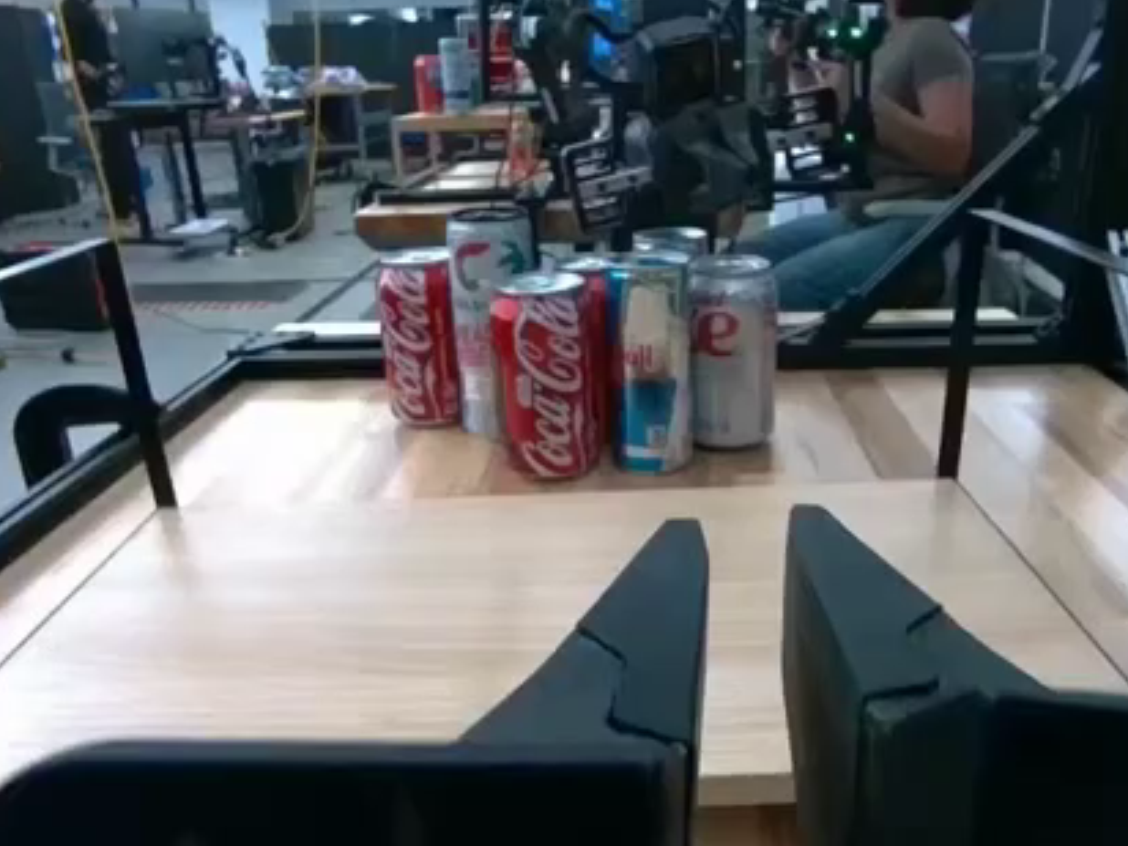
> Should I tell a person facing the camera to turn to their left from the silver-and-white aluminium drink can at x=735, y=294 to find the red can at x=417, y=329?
no
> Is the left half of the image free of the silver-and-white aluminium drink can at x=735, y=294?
yes
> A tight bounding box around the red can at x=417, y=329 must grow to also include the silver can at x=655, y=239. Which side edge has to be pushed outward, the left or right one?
right
